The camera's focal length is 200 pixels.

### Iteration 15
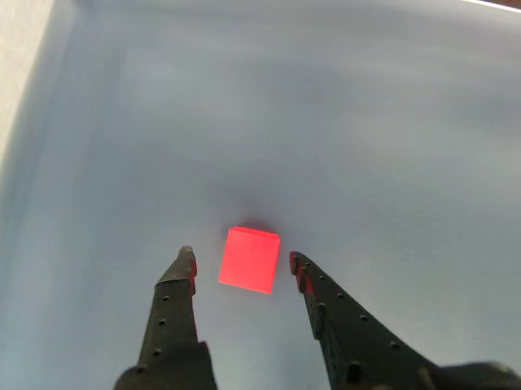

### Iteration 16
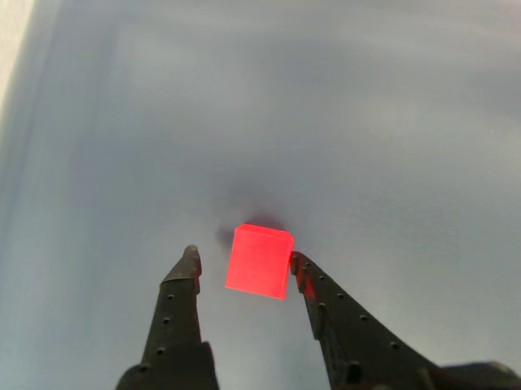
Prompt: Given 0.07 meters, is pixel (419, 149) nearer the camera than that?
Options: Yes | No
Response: No

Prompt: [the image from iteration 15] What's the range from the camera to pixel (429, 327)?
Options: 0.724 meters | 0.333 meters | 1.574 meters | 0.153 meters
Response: 0.153 meters

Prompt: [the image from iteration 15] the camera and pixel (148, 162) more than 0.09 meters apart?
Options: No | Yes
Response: Yes

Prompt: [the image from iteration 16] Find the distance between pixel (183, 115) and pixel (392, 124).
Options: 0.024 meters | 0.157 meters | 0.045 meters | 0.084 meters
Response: 0.157 meters

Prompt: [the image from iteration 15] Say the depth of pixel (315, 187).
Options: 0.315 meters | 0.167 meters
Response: 0.167 meters

